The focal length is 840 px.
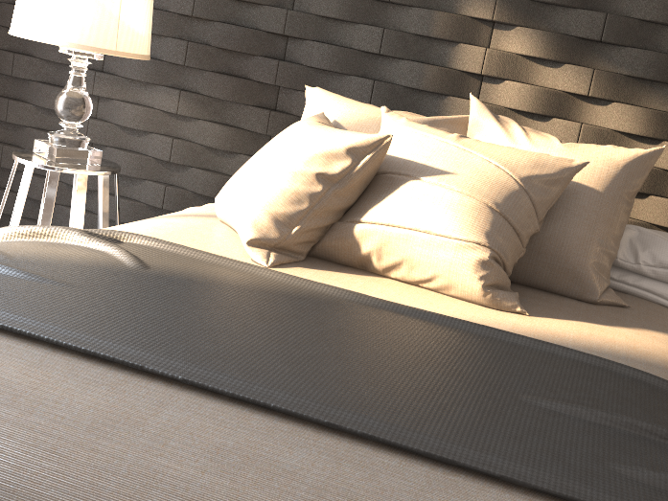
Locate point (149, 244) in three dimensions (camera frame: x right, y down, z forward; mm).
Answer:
(-431, -16, 2057)

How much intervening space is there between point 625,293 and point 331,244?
0.97 meters

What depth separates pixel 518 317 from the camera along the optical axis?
2.05 metres

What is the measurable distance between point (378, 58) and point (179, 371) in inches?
81.3

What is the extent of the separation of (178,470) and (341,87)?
225 cm

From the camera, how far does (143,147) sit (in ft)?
11.8

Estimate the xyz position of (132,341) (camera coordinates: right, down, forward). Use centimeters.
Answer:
(-34, 15, 149)

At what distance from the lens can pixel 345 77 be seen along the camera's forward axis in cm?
325

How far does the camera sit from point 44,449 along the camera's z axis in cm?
127

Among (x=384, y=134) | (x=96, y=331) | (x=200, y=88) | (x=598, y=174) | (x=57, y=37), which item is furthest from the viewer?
(x=200, y=88)

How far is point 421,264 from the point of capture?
213 centimetres

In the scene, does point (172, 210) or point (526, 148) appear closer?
point (526, 148)

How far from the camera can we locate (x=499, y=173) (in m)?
2.18

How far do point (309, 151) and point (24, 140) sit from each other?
6.73ft

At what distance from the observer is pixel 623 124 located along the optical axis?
289 cm

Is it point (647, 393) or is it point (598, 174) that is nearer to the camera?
point (647, 393)

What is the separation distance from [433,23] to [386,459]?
7.06 feet

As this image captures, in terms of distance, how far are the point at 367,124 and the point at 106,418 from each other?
1504 mm

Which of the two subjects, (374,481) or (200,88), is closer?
(374,481)

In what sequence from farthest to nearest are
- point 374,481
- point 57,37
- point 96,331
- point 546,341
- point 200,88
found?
point 200,88, point 57,37, point 546,341, point 96,331, point 374,481

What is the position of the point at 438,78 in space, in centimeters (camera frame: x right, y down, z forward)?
(39, -64, 310)

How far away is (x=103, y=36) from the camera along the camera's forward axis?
9.40ft

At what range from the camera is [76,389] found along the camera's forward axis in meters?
1.37
